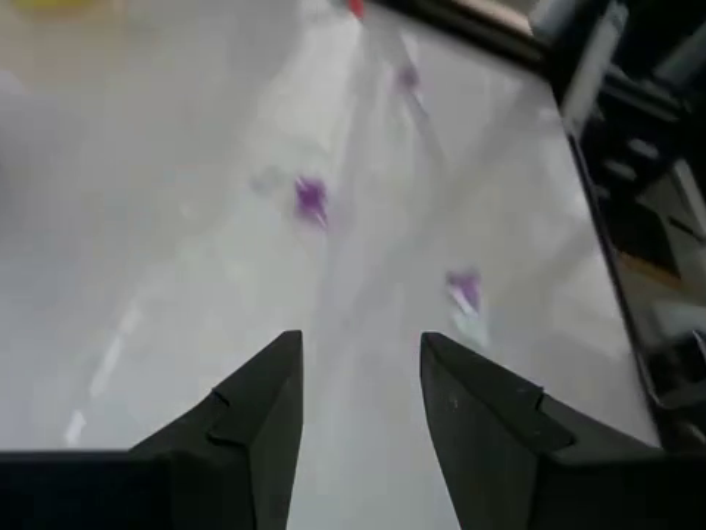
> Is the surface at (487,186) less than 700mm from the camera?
yep
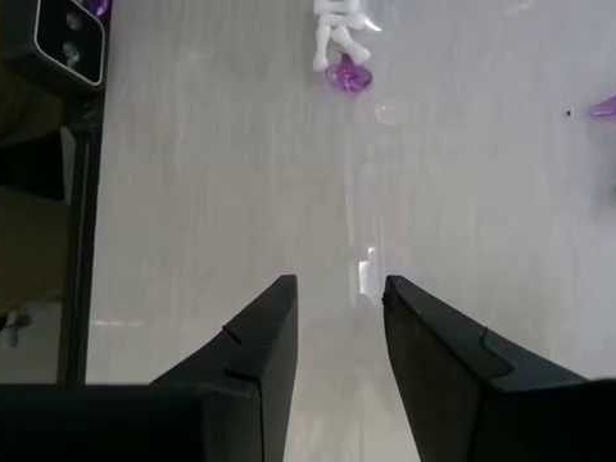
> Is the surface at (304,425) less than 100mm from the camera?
nope
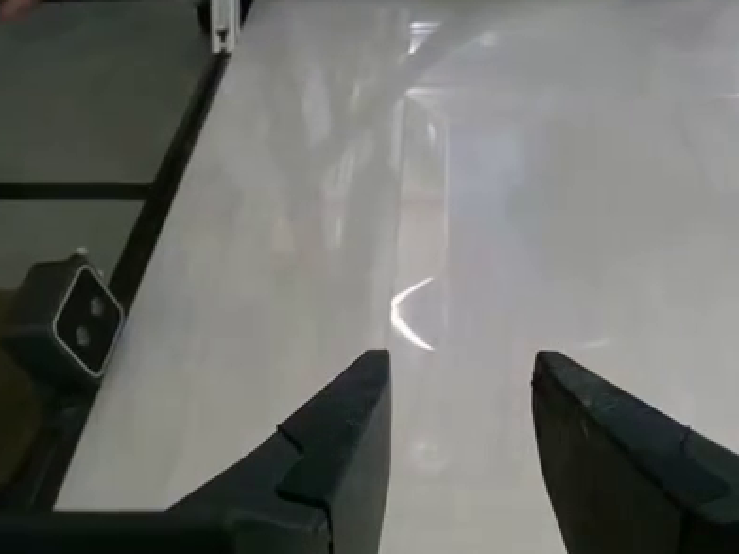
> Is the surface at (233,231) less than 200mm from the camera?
nope
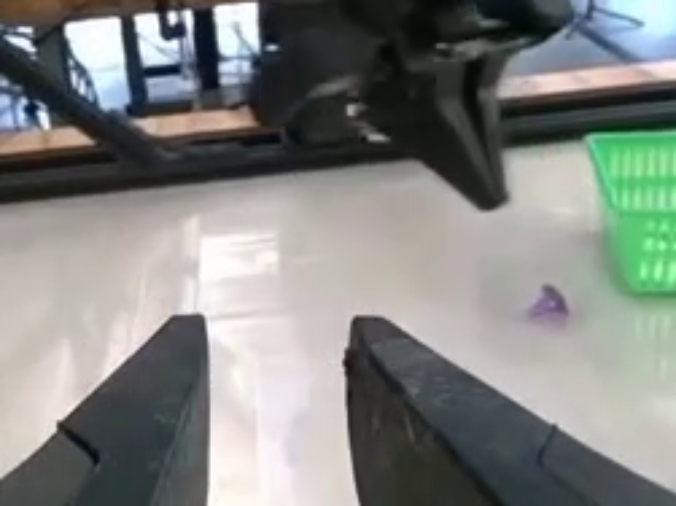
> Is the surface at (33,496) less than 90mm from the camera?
yep
